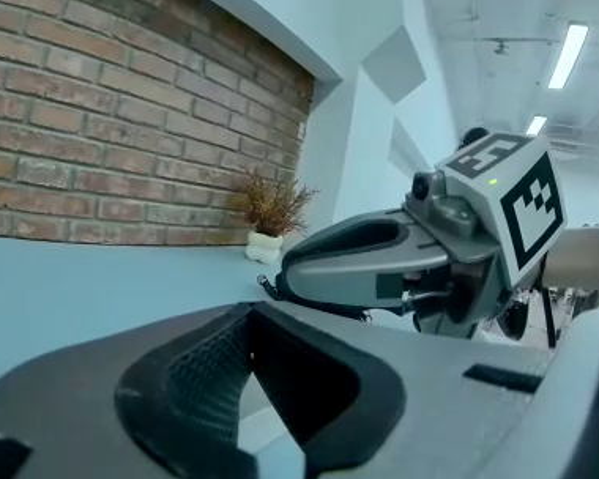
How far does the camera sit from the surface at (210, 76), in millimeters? Looks like 507 mm.
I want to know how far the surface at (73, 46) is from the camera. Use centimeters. Estimated at 23.5 cm.
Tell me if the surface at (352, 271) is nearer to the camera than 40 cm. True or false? true
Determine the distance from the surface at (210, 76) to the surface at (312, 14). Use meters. Somewhere around 0.408 m.
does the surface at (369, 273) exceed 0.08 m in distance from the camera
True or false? true
